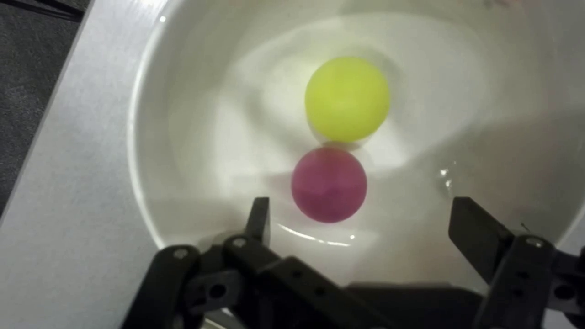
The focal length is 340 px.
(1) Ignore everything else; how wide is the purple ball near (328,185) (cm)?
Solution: Looks like 4.0 centimetres.
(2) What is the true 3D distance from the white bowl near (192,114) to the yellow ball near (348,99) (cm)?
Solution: ~6.8 centimetres
